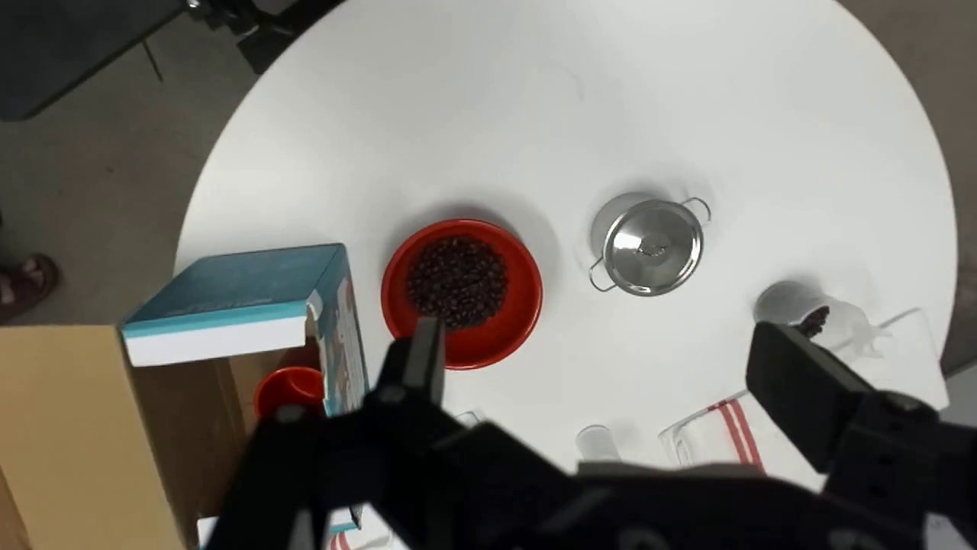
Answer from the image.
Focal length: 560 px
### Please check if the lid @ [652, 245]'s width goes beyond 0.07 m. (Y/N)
Y.

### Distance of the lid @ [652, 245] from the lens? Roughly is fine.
0.55 m.

